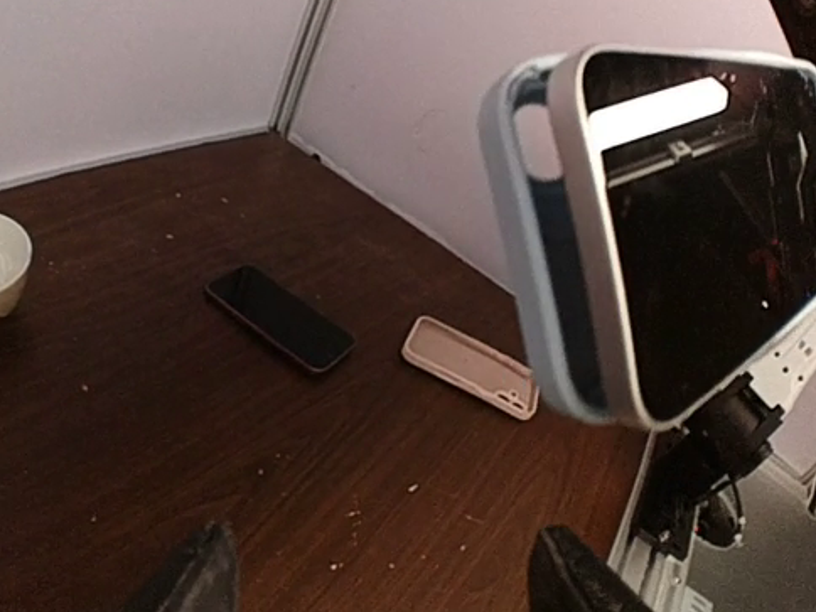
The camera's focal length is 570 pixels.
Question: How much does the pink phone case measure along its longest side? Round it.
Answer: 15 cm

Question: What's the distance to the pink phone case from the camera position? Round it.
Answer: 59 cm

